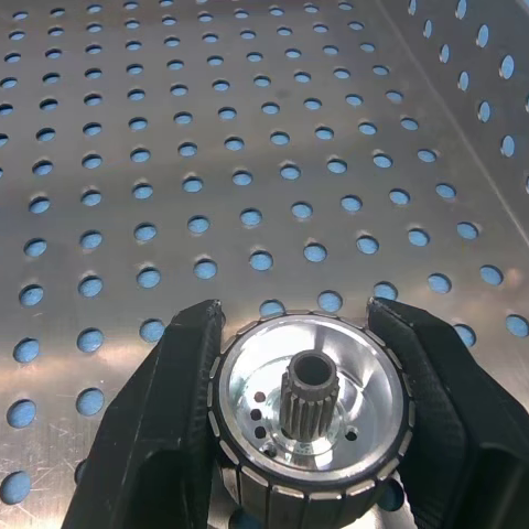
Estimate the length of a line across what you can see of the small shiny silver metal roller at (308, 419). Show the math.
Actual size ≈ 3.3 cm
Opposite edges: (209, 419), (408, 419)
Apparent size = 408 - 209 = 199 px
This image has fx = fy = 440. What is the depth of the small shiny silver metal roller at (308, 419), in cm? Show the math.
Depth = focal length × actual size / apparent size = 440 × 3.3 / 199 = 7.3 cm
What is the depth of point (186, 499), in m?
0.063
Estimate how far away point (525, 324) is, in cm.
12.6
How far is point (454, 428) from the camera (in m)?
0.061
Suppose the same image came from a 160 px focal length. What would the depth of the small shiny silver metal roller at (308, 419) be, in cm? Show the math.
Depth = focal length × actual size / apparent size = 160 × 3.3 / 199 = 2.7 cm
